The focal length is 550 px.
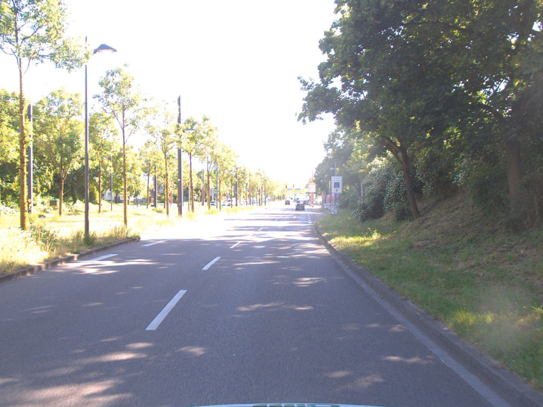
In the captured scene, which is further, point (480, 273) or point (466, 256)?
point (466, 256)

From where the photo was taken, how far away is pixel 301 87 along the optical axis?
24.7m

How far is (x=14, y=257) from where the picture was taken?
37.6 ft

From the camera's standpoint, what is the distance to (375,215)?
33.4m

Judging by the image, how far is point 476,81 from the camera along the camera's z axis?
1296 centimetres

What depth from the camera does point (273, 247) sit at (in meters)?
18.8

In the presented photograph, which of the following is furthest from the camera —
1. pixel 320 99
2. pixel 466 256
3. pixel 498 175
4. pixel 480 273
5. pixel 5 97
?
pixel 5 97

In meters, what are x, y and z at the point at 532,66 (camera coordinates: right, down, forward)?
(4.02, -2.01, 8.47)

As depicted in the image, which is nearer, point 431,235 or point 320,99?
point 431,235

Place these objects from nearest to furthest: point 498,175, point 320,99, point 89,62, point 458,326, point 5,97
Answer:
point 458,326 → point 498,175 → point 89,62 → point 320,99 → point 5,97

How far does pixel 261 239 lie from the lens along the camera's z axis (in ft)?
74.6

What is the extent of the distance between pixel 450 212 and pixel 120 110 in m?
14.6

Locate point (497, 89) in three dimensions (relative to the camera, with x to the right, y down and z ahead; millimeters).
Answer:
(5266, -2546, 12791)

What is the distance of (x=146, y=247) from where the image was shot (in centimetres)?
1839

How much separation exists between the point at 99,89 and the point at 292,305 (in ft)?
58.8

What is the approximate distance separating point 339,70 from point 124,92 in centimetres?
1082

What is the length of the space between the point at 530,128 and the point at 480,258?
6.06m

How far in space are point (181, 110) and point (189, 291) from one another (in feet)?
96.8

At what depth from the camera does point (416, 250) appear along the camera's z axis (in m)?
14.6

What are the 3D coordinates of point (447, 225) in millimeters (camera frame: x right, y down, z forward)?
(5667, 679, 17689)

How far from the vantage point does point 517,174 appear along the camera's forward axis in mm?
13295

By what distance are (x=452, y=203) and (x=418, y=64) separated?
1026cm
